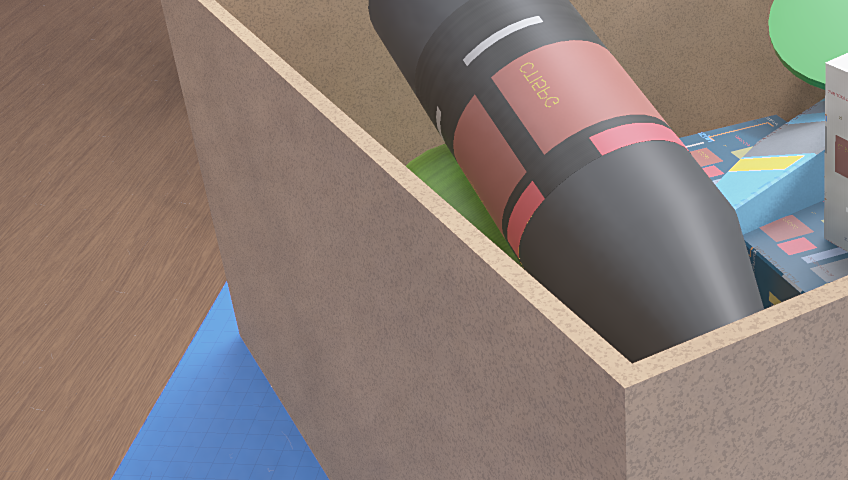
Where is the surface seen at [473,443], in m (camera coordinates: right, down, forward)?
(0.011, 0.044, 0.243)

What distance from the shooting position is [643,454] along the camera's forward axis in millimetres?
177

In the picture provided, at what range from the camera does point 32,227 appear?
8.257 feet

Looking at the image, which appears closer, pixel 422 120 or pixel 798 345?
pixel 798 345

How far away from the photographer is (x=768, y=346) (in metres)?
0.180

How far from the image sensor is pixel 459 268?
0.217m

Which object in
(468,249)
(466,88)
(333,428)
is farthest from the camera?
(333,428)

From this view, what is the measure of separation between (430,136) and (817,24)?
0.166m

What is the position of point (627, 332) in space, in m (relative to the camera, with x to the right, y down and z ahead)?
(0.054, 0.025, 0.299)

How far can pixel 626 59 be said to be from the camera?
1.700ft

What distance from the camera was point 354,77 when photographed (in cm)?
46.0

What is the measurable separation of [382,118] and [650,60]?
138 mm

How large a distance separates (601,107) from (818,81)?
15.3 centimetres

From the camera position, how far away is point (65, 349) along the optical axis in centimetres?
208.1

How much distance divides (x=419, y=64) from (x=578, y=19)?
0.173 ft

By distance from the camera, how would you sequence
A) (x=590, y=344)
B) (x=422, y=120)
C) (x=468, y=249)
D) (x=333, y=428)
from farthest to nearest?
(x=422, y=120)
(x=333, y=428)
(x=468, y=249)
(x=590, y=344)

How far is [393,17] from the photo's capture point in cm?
37.4

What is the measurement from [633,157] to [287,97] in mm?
96

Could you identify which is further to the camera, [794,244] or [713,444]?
[794,244]

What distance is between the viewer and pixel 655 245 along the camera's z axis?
11.66 inches

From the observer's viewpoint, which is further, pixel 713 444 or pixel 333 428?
pixel 333 428

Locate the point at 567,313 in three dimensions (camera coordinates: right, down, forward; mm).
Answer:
(24, 12, 187)

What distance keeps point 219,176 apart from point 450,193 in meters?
0.095
